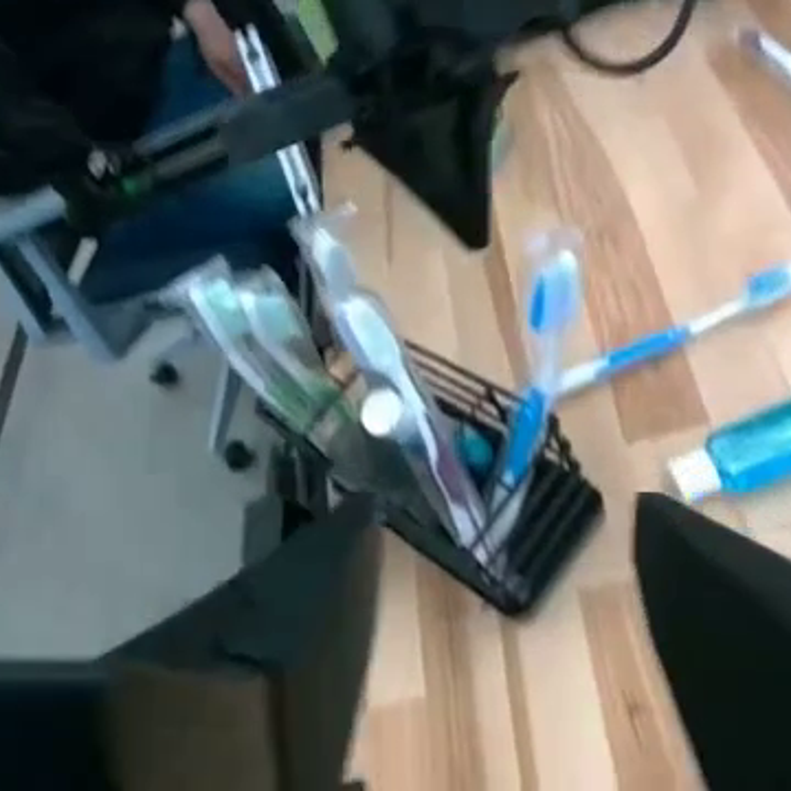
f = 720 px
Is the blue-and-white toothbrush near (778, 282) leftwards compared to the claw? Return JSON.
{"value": false}
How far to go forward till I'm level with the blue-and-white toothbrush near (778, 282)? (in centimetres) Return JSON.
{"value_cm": 30.0}
